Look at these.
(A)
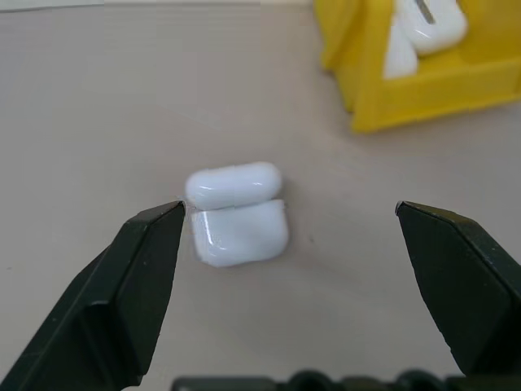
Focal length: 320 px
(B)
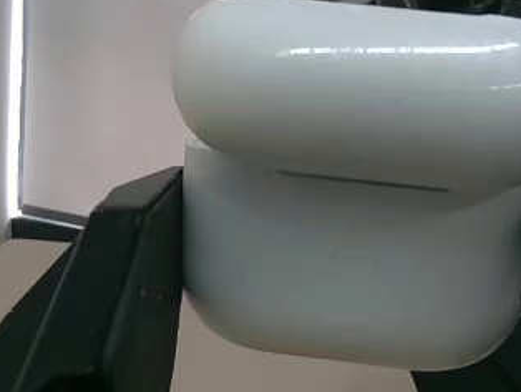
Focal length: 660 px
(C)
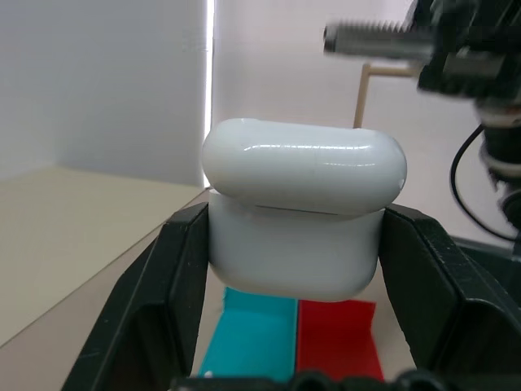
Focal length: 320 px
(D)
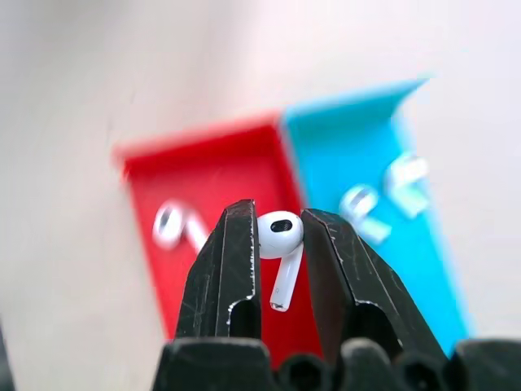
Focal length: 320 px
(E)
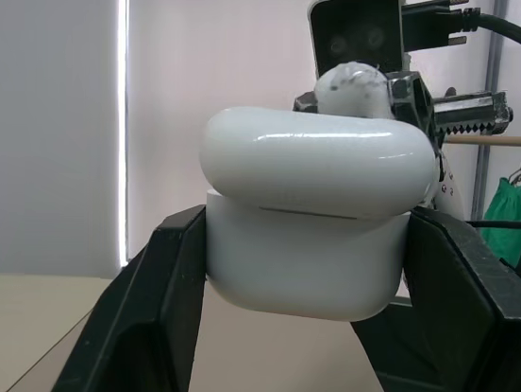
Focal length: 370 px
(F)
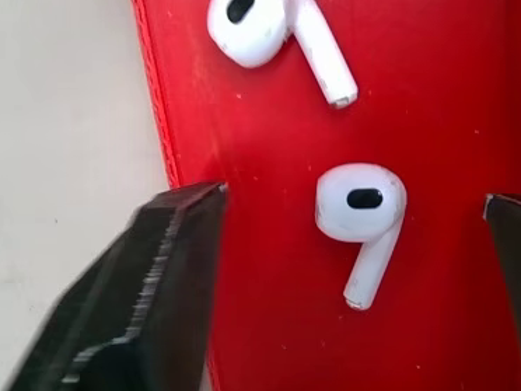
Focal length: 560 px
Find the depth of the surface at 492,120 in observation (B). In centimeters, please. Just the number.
7.2
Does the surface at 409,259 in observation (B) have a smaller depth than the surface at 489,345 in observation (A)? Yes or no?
no
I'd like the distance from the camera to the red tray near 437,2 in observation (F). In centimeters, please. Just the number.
10.4
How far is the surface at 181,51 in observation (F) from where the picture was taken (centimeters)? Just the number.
11.0
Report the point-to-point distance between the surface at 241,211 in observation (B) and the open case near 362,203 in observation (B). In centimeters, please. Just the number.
1.7
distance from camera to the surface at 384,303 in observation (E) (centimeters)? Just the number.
9.1
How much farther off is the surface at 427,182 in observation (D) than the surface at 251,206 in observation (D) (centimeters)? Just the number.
8.2
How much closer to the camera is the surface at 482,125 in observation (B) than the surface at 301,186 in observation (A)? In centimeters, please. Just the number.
10.7
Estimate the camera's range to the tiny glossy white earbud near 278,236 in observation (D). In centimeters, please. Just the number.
9.8
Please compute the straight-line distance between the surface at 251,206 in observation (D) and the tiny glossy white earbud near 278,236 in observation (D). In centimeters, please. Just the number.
1.4
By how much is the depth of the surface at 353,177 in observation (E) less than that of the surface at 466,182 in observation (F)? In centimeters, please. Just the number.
3.5
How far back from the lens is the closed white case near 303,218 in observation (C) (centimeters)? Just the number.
8.7
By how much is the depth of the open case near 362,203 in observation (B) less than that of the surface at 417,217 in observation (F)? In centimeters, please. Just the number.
2.3
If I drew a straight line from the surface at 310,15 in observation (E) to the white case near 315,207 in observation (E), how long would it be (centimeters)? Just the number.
13.9
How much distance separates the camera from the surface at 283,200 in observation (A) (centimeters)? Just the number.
17.6
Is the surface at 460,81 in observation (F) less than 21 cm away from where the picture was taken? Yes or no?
yes
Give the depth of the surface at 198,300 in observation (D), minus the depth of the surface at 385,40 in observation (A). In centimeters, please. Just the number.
-8.3
